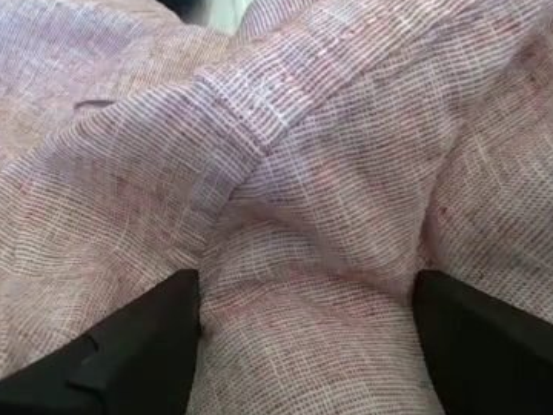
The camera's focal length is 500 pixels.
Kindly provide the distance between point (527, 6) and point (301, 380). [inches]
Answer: 3.3 inches
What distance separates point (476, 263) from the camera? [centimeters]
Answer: 10.1 centimeters
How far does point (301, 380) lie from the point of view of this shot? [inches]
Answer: 3.6 inches
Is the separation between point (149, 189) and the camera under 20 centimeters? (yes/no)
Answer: yes
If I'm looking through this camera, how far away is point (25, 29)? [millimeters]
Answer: 206 millimeters
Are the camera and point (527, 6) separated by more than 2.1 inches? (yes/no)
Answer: yes
